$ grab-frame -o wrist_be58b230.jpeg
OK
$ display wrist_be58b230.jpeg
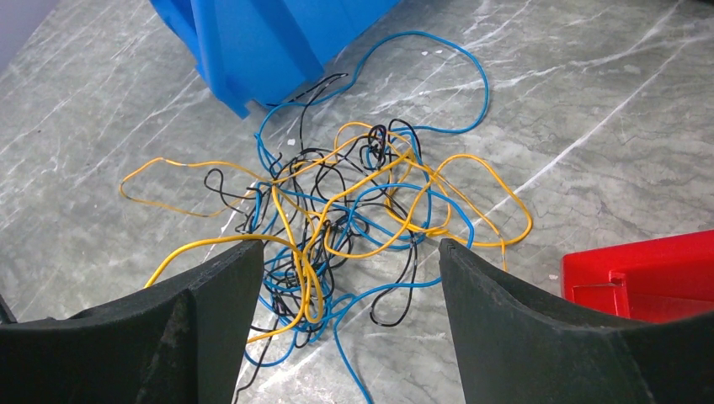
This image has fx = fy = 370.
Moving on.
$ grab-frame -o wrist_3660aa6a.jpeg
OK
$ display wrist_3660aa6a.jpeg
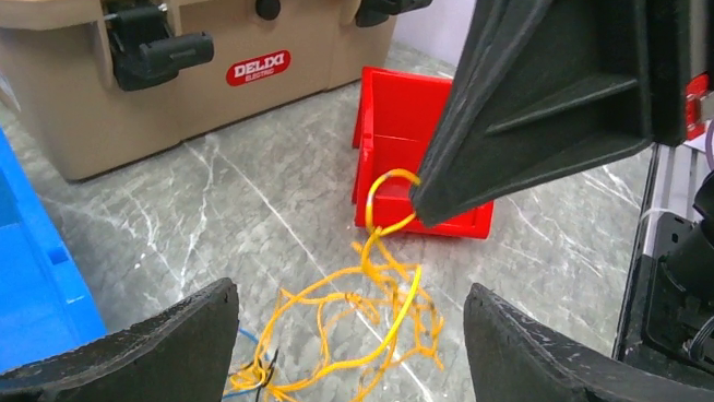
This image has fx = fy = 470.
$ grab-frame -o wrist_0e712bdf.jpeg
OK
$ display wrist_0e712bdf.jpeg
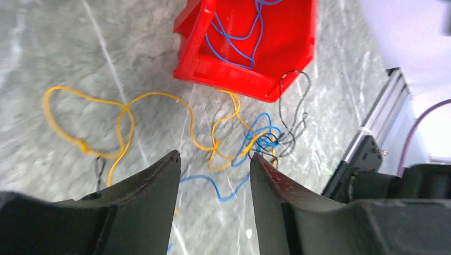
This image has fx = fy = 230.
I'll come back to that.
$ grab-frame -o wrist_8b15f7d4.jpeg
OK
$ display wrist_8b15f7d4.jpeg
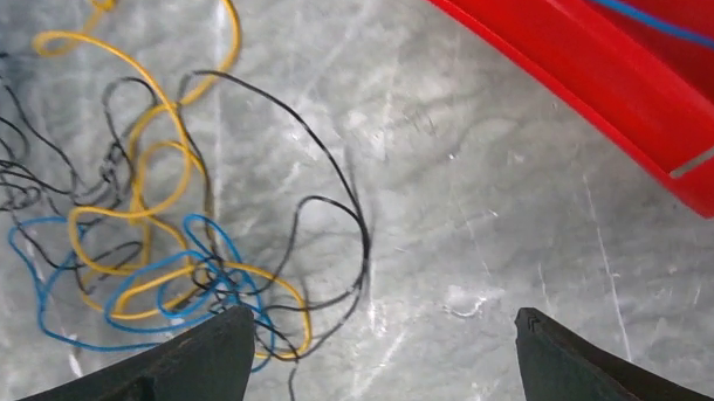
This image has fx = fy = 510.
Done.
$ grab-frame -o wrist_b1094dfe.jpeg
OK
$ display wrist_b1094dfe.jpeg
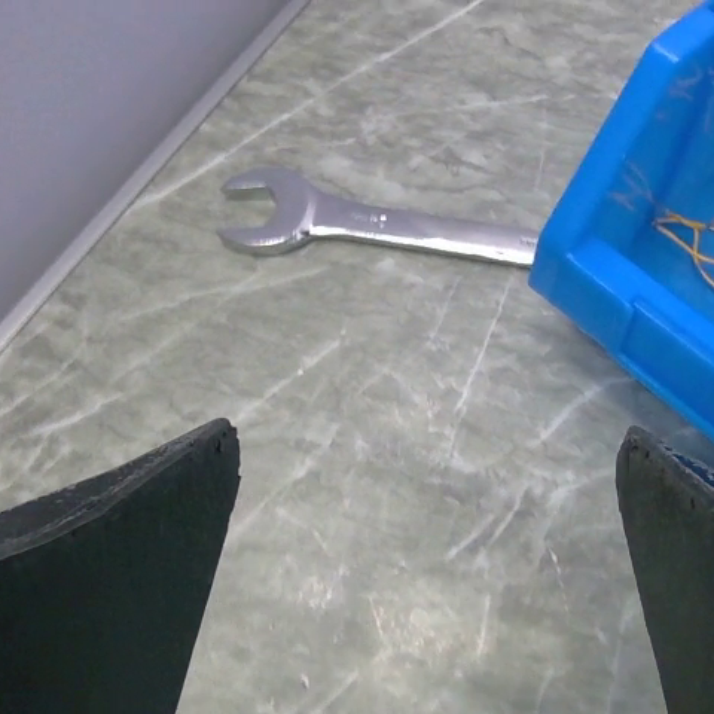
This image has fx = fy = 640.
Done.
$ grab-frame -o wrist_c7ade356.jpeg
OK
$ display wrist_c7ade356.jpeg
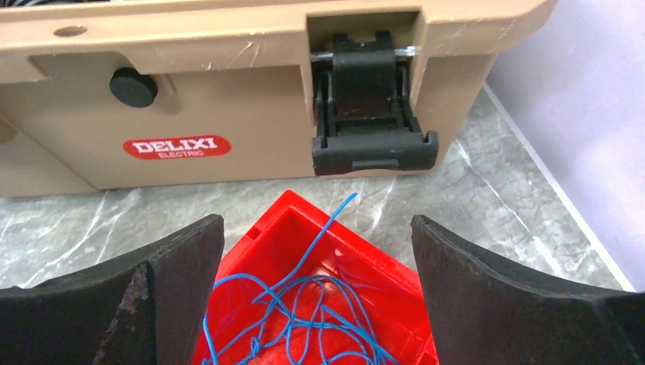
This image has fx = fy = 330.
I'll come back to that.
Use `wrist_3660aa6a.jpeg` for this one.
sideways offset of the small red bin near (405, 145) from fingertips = 43 millimeters right
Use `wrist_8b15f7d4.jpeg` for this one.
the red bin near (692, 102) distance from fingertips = 96 millimeters
